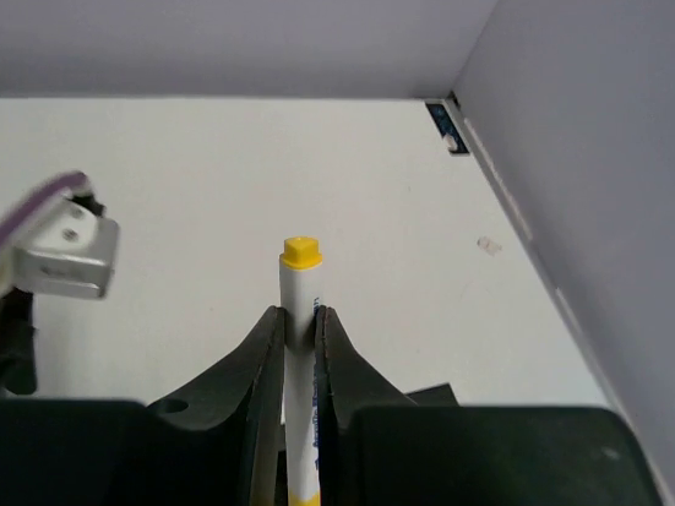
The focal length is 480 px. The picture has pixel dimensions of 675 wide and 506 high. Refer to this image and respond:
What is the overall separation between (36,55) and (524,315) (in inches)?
26.10

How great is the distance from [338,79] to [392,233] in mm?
285

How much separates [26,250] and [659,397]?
59.5cm

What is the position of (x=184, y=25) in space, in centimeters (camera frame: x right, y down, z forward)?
(-18.9, -28.1, 59.1)

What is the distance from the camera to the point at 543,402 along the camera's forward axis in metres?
0.509

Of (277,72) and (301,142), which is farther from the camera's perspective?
(277,72)

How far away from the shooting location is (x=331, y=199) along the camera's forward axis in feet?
1.930

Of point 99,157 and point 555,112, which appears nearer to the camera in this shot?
point 99,157

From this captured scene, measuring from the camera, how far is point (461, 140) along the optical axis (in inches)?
28.31

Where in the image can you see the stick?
(300,279)

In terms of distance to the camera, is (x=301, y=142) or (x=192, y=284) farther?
(x=301, y=142)

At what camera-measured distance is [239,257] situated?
0.508 metres

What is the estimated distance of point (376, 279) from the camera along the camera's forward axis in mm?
540

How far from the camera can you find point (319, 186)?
594mm

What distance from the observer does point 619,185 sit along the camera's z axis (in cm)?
54.4

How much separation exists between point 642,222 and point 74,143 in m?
0.632

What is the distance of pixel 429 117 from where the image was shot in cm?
73.1

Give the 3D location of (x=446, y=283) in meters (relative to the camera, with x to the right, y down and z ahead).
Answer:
(0.127, 0.036, 0.564)
